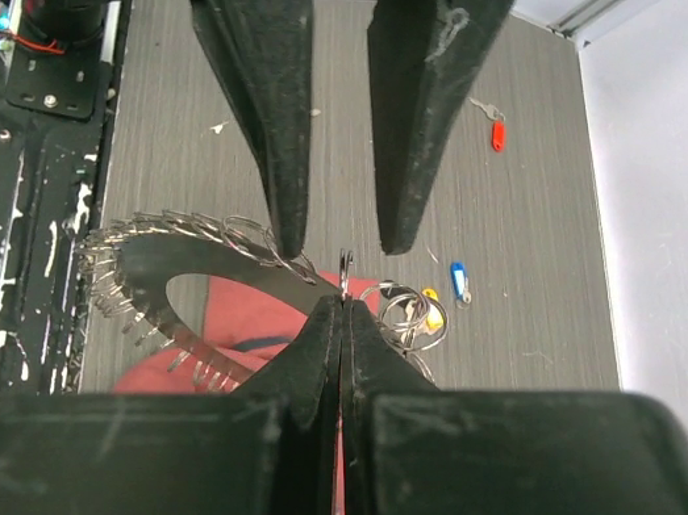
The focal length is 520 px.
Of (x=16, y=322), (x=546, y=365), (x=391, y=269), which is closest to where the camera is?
(x=16, y=322)

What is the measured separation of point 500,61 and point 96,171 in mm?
604

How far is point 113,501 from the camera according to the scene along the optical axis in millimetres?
31

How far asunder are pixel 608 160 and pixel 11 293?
2.745 feet

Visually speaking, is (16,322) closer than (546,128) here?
Yes

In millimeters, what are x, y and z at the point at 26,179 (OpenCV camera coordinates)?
(-277, -69, 450)

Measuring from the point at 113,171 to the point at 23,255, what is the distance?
0.356ft

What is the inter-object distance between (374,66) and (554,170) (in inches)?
28.17

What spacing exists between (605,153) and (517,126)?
185mm

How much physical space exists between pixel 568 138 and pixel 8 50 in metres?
0.76

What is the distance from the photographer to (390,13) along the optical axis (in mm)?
132

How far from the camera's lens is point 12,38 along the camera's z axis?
463mm

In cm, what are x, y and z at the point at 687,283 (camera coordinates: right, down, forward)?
(47.3, 3.5, 70.1)

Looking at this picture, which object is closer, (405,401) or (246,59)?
(405,401)

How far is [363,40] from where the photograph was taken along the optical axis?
0.66 m

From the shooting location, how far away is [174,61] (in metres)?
0.54

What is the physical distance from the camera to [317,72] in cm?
61.9

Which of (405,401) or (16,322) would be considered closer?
(405,401)

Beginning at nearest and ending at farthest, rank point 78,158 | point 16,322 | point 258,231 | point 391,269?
point 16,322, point 78,158, point 258,231, point 391,269

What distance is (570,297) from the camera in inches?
29.03

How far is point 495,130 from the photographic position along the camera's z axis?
2.418ft

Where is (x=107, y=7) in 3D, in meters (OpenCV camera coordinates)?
(-0.238, -0.252, 0.512)

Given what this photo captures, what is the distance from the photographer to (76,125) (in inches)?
18.82
